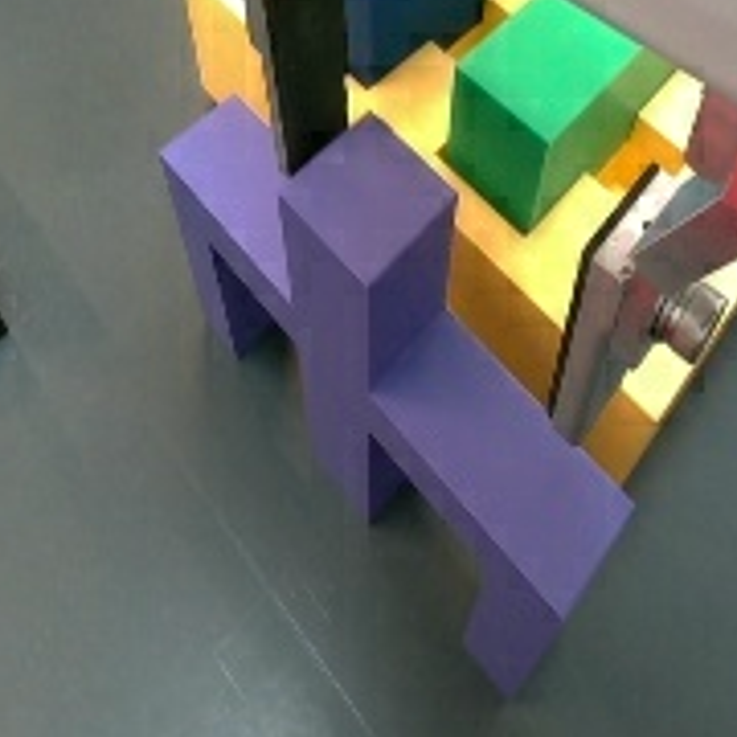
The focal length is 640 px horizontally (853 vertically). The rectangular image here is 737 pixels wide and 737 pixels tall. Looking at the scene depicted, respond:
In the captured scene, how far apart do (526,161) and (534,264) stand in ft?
0.078

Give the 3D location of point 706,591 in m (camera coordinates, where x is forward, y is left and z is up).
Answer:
(0.210, -0.115, -0.057)

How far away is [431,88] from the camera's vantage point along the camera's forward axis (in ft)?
0.765

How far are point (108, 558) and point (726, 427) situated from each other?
227mm

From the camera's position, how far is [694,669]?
0.200m

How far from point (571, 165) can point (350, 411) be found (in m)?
0.094

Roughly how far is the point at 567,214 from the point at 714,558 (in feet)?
0.341

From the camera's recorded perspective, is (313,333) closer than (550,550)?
No

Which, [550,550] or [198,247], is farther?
[198,247]

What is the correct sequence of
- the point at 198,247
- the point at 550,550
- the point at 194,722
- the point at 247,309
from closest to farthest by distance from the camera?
the point at 550,550 < the point at 194,722 < the point at 198,247 < the point at 247,309

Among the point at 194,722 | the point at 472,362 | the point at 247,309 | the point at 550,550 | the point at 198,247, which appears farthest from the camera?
the point at 247,309

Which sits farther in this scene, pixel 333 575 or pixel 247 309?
pixel 247 309

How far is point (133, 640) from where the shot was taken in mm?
205

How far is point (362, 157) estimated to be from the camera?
0.153 meters

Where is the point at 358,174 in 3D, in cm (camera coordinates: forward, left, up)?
(15.1, 0.2, 3.4)

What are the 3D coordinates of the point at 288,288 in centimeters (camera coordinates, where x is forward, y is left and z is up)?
(17.9, 2.2, 1.7)

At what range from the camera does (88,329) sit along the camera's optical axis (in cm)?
25.5

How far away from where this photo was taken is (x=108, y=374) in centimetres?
24.6

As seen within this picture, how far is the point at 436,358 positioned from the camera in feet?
0.555

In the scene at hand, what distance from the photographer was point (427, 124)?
22.5 centimetres

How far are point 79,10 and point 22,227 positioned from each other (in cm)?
11.3

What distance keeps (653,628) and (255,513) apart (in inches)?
5.40

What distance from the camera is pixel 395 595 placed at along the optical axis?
0.210 m
